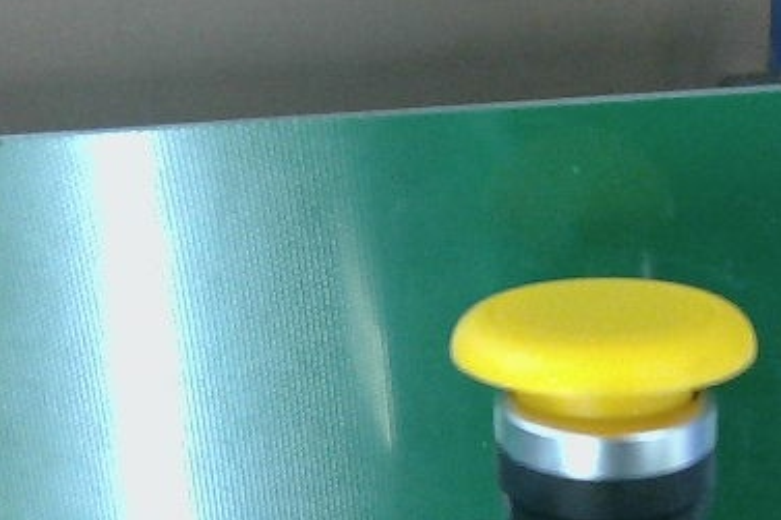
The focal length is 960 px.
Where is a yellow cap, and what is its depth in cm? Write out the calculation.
Location: (599, 355)
Edge pixels: (452, 355), (755, 355)
Apparent size = 755 - 452 = 303 px
True size ≈ 4.3 cm
Depth = focal length × true size / apparent size = 960 × 4.3 / 303 = 13.6 cm
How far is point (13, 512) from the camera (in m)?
0.18
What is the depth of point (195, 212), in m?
0.16
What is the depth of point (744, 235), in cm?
16.3
